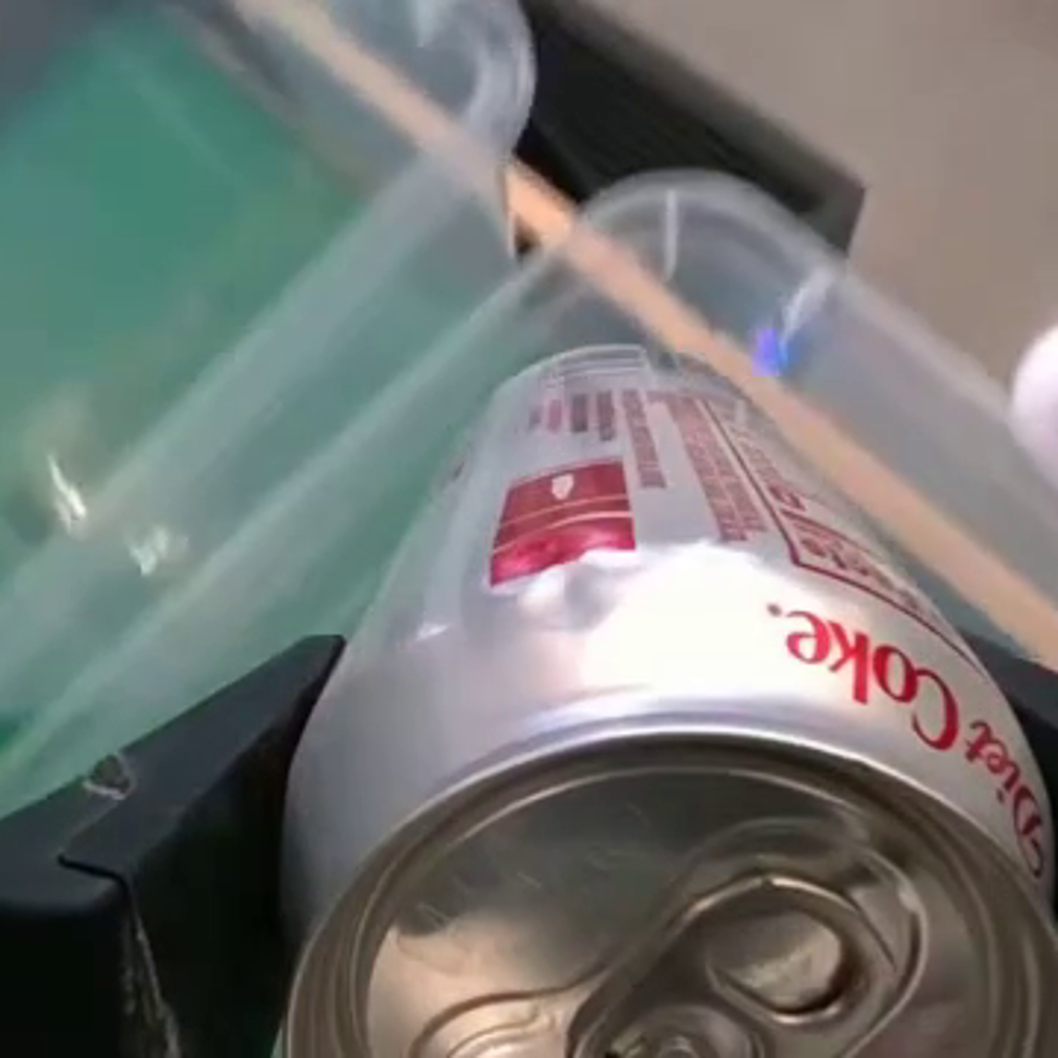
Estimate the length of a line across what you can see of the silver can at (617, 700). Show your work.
Real size: about 5.8 cm
Endpoints: (321, 700), (1006, 700)
Size in the image = 1006 - 321 = 685 px
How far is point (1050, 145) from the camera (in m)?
1.269
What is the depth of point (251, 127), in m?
0.422
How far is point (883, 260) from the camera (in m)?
1.253
